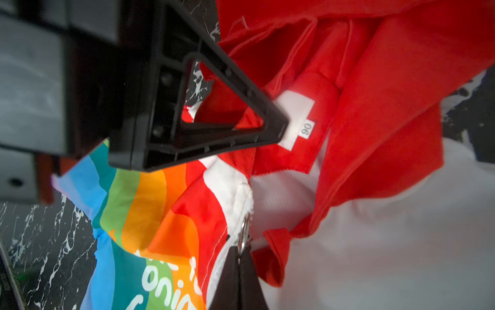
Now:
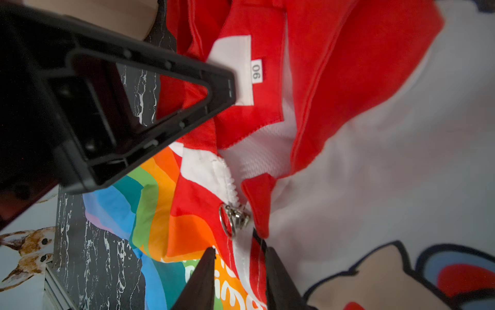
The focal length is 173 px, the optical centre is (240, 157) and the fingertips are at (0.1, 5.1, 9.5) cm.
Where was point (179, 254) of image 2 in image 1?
[158, 253]
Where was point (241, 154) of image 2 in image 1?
[266, 185]
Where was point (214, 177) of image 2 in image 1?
[232, 198]
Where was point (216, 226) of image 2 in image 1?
[206, 241]
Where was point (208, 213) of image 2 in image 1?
[206, 225]
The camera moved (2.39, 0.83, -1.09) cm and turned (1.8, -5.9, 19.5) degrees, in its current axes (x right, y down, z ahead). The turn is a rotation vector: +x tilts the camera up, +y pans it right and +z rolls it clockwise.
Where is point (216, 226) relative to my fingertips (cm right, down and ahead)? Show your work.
Same point in image 1: (206, 241)
Lens distortion: small
Corrected for the turn = (206, 241) rotated by (-1.8, 5.9, -19.5) degrees = (254, 251)
Disparity in x = 254 - 216 = 38 px
Pixels from centre = 254 - 240 = 14 px
Depth = (focal length * move right - pixels from centre * move ahead) / disparity = (173 * 2.39 - 14 * (-1.09)) / 38 = (413.47 - (-15.26)) / 38 = 428.73 / 38 = 11.3 cm
Right of the camera: about -1.6 cm
Down from the camera: about 4.2 cm
Offset = (right, down, depth) - fingertips = (-1.6, 4.2, 11.3) - (0.1, 5.1, 9.5) = (-1.7, -0.9, 1.8) cm
Would closing now pinch that exact spot? no
